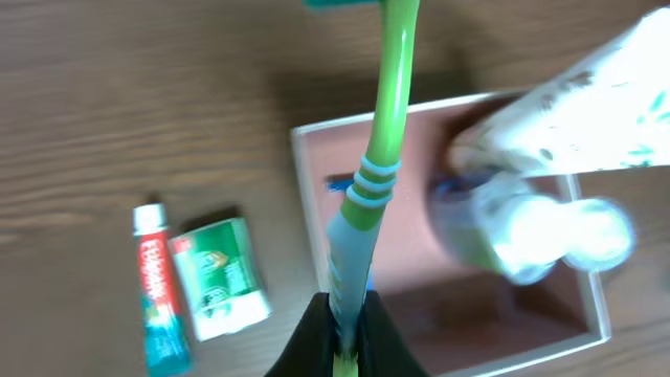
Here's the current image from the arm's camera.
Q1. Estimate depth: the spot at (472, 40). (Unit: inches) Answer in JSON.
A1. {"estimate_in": 13.6}

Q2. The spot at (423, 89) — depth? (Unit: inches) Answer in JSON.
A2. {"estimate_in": 13.2}

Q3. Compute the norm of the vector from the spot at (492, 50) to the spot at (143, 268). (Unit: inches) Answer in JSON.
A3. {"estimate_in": 15.2}

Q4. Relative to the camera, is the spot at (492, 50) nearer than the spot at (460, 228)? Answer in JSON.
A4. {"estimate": false}

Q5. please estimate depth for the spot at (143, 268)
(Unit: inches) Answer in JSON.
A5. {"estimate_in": 10.9}

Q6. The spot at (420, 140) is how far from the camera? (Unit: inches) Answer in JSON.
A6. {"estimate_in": 13.1}

